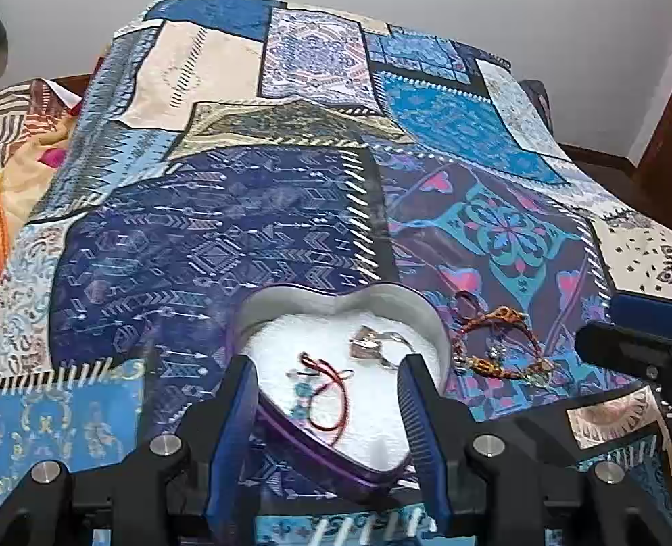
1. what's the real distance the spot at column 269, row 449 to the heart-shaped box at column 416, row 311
The spot at column 269, row 449 and the heart-shaped box at column 416, row 311 are 9.6 centimeters apart.
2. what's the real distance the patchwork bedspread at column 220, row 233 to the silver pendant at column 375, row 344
The patchwork bedspread at column 220, row 233 and the silver pendant at column 375, row 344 are 12.5 centimeters apart.
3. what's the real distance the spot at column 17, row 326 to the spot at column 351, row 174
The spot at column 17, row 326 and the spot at column 351, row 174 are 26.3 centimeters apart.
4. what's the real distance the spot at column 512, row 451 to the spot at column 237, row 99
The spot at column 512, row 451 and the spot at column 237, row 99 are 49.6 centimeters apart.
